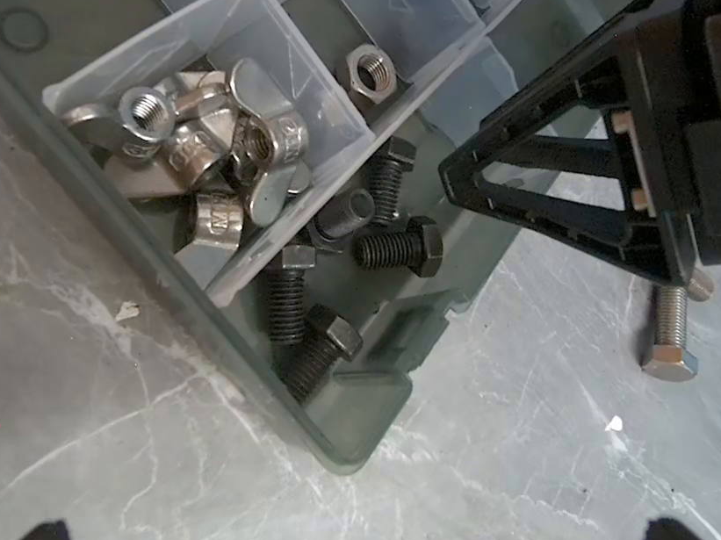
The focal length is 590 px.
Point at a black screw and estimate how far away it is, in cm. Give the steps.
Pixel: (412, 245)
Endpoints: (360, 237), (443, 250)
Apparent size = √((443 - 360)² + (250 - 237)²) = 84 px
Real size ≈ 3.4 cm
Depth = focal length · real size / apparent size = 590 · 3.4 / 84 = 23.9 cm
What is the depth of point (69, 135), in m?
0.156
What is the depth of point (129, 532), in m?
0.190
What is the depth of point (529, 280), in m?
0.299
